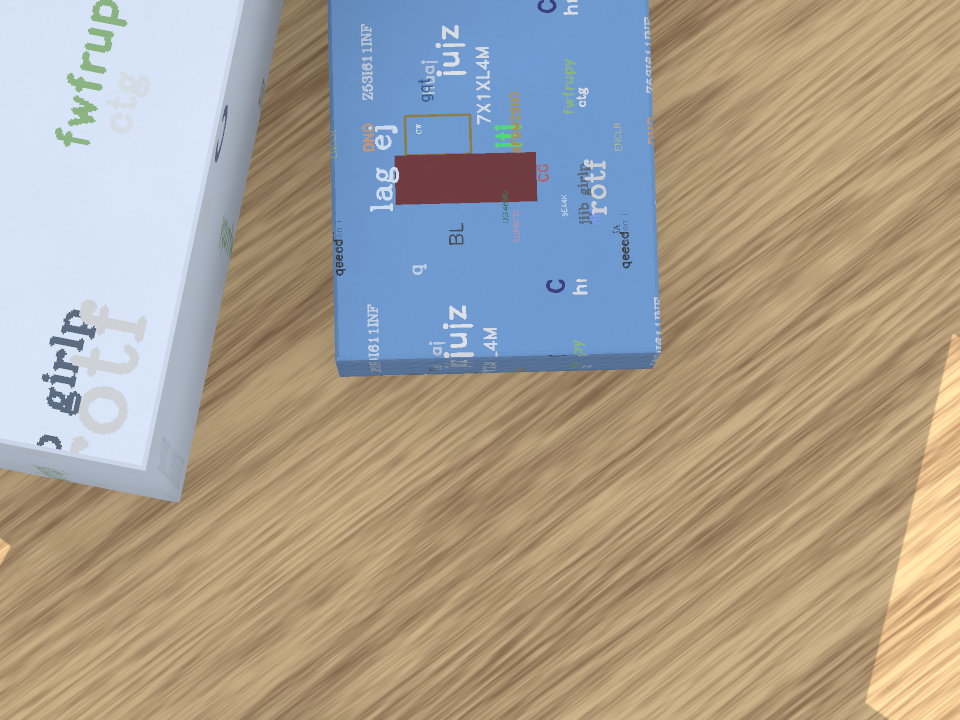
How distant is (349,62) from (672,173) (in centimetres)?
7.5

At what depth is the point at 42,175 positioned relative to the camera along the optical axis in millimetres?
557

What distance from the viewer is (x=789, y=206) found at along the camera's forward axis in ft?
2.07

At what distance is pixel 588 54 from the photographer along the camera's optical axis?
0.61 meters

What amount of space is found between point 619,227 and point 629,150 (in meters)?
0.02

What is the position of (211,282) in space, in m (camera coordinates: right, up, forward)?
(-0.054, 0.016, 0.600)

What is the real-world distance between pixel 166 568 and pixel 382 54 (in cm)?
11.5

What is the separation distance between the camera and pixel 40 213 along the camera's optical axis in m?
0.56

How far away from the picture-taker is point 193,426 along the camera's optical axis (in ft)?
2.03

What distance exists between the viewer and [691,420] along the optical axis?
62.4 cm

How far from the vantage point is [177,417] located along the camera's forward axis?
58.6 centimetres

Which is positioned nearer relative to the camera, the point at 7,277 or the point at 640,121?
the point at 7,277

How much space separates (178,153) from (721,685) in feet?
0.53

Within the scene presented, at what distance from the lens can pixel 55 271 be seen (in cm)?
55.4

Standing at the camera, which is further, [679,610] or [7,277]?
[679,610]

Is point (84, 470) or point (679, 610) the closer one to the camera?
point (84, 470)

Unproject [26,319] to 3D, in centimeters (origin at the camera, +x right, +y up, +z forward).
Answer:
(-8.4, 0.7, 55.3)

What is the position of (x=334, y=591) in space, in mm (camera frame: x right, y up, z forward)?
(-30, -48, 618)

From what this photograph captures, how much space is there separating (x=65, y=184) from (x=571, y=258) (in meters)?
0.11

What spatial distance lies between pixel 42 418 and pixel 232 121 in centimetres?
7.3

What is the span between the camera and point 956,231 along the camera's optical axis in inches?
24.79
